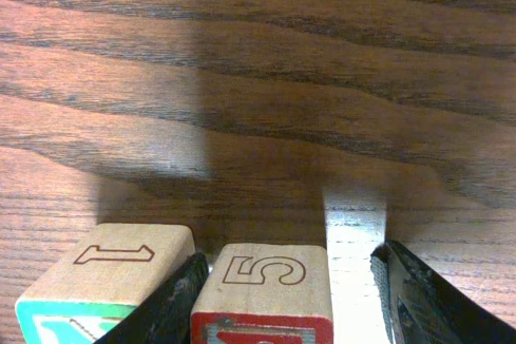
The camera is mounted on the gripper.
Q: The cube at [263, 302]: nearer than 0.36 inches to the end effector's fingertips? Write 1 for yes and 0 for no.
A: 0
